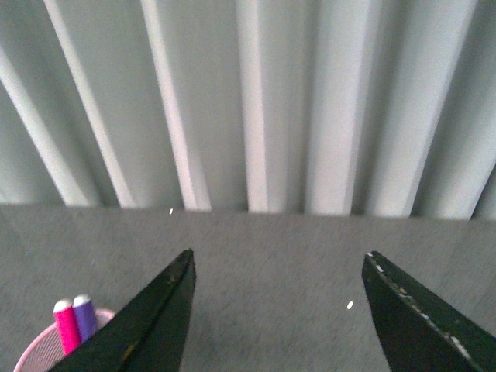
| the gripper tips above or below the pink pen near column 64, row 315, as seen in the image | above |
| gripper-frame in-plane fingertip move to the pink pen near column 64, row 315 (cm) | 16.9 to the left and 16.0 down |
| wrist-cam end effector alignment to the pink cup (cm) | 19.0 to the left and 19.1 down |
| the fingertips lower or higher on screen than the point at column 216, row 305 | higher |
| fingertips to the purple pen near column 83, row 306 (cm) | 15.6 to the left, 15.7 down and 10.8 forward |
